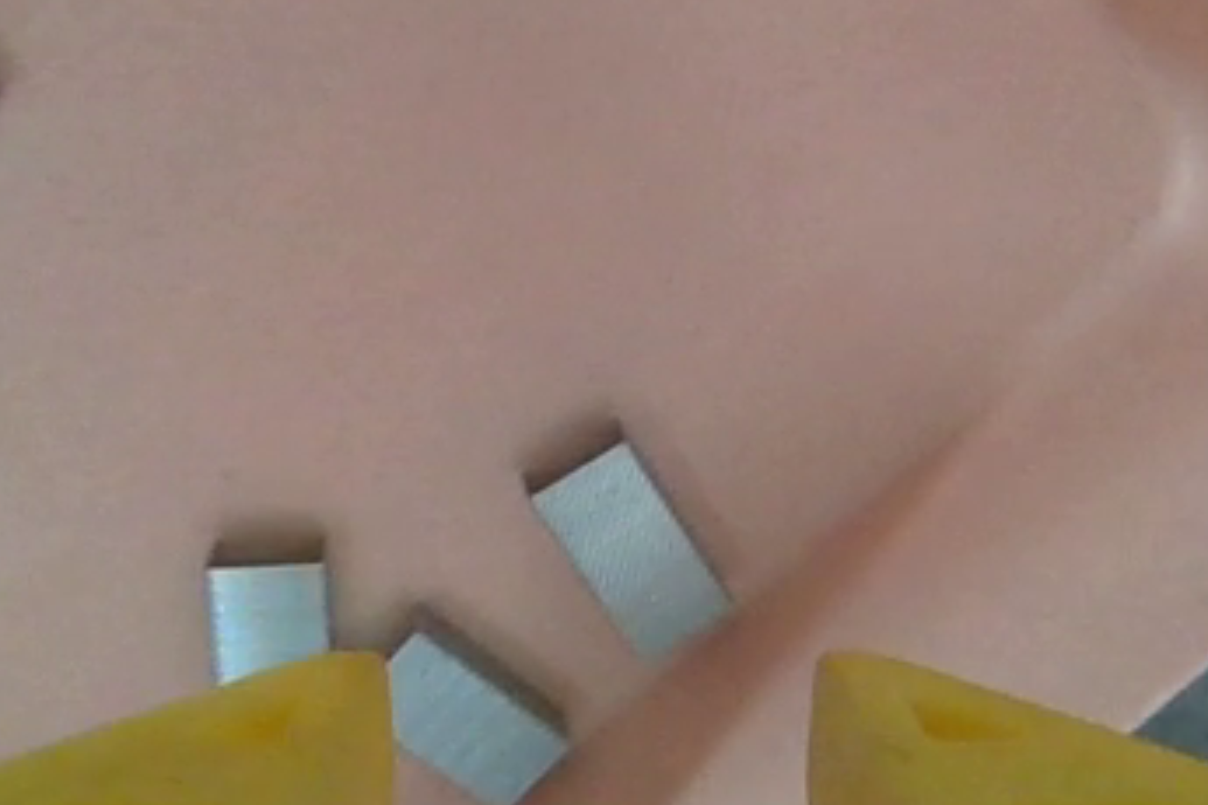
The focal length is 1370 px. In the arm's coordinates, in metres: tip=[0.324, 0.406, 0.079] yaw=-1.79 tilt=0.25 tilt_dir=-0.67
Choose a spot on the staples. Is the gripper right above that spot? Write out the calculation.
Staples: at (628, 547)
Where the gripper would land: (546, 404)
Gap right in the picture: about 0.009 m
Gap up in the picture: about -0.016 m
Picture right, in the arm's axes = (cos(yaw), sin(yaw)) = (cos(-1.79), sin(-1.79)) = (-0.217, -0.976)
Picture up, in the arm's axes = (-sin(yaw), cos(yaw)) = (0.976, -0.217)
Move = gap right * picture right + gap up * picture up = 0.009 * (-0.217, -0.976) + (-0.016) * (0.976, -0.217) = (-0.018, -0.005) m
Goal = tip + move = (0.324, 0.406) + (-0.018, -0.005) = (0.306, 0.401) m
Distance to move = sqrt((-0.018)^2 + (-0.005)^2) = 0.019 m
Lined up (within 0.02 m)? 0.019 < 0.02, so yes
